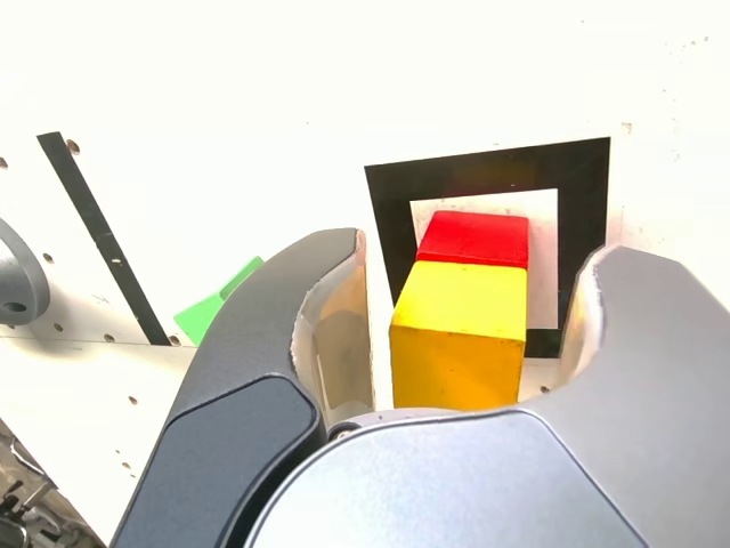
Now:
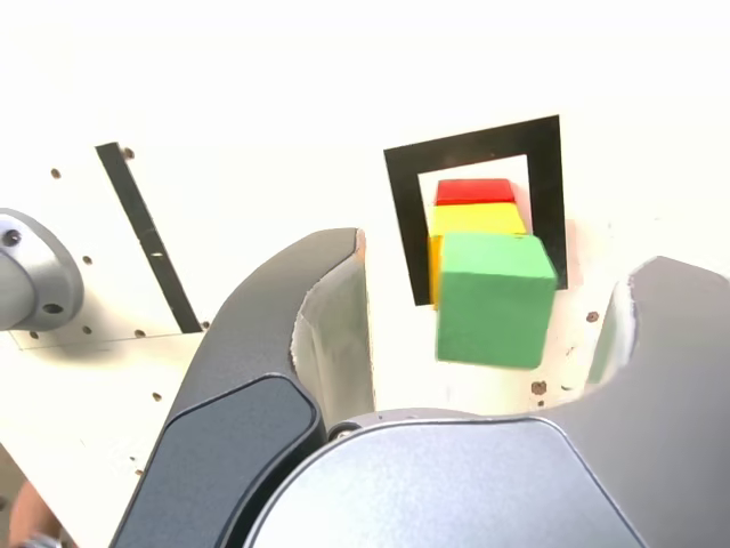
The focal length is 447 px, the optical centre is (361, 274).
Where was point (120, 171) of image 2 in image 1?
[67, 166]
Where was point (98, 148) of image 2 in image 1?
[40, 138]
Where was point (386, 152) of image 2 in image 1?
[367, 169]
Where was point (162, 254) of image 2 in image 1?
[122, 260]
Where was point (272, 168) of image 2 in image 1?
[231, 177]
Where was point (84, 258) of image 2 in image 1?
[45, 256]
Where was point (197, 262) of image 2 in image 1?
[159, 273]
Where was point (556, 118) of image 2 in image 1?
[605, 141]
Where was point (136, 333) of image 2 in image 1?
[105, 338]
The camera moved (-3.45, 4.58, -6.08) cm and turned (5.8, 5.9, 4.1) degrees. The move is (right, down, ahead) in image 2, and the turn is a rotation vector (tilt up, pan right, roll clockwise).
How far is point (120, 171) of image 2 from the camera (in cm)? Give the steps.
Same point in image 1: (67, 166)
Lens distortion: small
With the camera's turn undone = (67, 166) rotated by (-5.8, -5.9, -4.1) degrees = (-4, 230)
Disparity in x = -4 - 120 = -124 px
Pixels from centre = -4 - 361 = -365 px
Depth = (focal length * move right - pixels from centre * move ahead) / disparity = (447 * (-3.45) - (-365) * (-6.08)) / (-124) = (-1542.15 - 2219.2) / (-124) = -3761.35 / (-124) = 30.3 cm
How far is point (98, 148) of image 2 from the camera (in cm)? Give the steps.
Same point in image 1: (40, 138)
Lens distortion: small
With the camera's turn undone = (40, 138) rotated by (-5.8, -5.9, -4.1) degrees = (-35, 203)
Disparity in x = -35 - 98 = -133 px
Pixels from centre = -35 - 361 = -396 px
Depth = (focal length * move right - pixels from centre * move ahead) / disparity = (447 * (-3.45) - (-396) * (-6.08)) / (-133) = (-1542.15 - 2407.68) / (-133) = -3949.83 / (-133) = 29.7 cm
